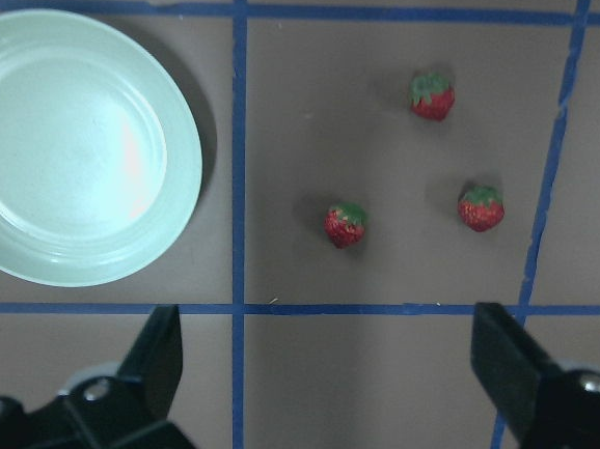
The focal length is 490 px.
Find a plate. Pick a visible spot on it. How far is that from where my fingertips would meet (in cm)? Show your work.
Where the fingertips would meet: at (325, 316), depth ≈ 15.9 cm
Plate: at (76, 150), depth ≈ 35.4 cm
Forward = object depth − fingertip depth = 35.4 − 15.9 = 19.5 cm
Right of the fingertips ≈ -16.8 cm
Down from the fingertips ≈ -7.3 cm
Total distance = √(forward² + right² + down²) = √(19.5² + (-16.8)² + (-7.3)²) = 26.8 cm
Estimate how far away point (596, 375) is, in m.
0.101
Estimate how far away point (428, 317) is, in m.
0.414
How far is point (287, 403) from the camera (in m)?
0.438
